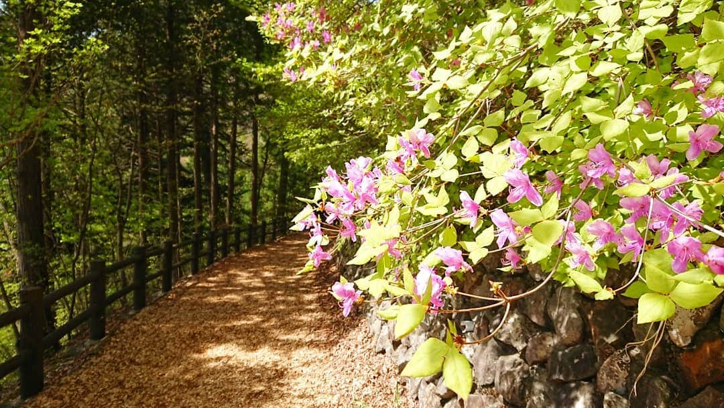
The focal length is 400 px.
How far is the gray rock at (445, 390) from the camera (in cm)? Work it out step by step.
Edges: (438, 378), (452, 397)
Physical span ~ 21.6 cm
Span in the image = sqrt((452 - 438)**2 + (397 - 378)**2) = 24 px
Depth = focal length * physical span / span in the image = 400 * 21.6 / 24 = 360.0 cm
